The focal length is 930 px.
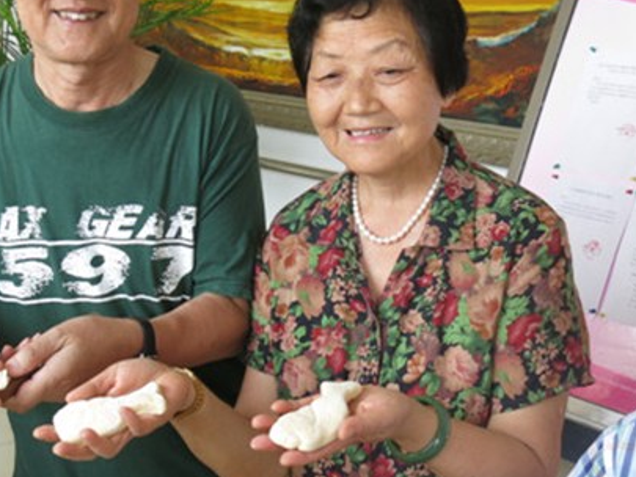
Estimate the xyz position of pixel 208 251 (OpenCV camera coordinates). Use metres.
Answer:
(-0.17, 0.02, 1.40)

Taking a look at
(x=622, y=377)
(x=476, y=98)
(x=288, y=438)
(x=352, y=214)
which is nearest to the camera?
(x=288, y=438)

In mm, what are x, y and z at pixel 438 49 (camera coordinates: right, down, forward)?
(152, -241, 1218)

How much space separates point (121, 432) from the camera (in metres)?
1.09

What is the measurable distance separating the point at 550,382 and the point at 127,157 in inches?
26.6

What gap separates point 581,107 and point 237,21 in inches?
77.4

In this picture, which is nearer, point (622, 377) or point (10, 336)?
point (10, 336)

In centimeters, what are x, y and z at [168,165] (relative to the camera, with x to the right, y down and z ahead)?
(-23, -11, 140)

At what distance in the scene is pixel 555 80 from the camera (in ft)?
7.62

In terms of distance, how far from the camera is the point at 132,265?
1392mm

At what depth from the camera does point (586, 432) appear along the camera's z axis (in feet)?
6.92

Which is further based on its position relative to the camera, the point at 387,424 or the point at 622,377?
the point at 622,377

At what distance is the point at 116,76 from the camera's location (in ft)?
4.63

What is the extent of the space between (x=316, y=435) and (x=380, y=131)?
40 cm

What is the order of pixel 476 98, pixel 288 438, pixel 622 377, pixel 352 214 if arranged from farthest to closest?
pixel 476 98, pixel 622 377, pixel 352 214, pixel 288 438

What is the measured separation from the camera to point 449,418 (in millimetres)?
1132

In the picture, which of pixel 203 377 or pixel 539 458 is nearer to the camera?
pixel 539 458

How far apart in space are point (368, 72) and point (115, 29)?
39 cm

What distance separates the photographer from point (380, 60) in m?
1.20

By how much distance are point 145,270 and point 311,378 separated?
317mm

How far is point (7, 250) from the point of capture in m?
1.40

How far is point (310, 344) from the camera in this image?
126cm

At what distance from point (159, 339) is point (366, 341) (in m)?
0.29
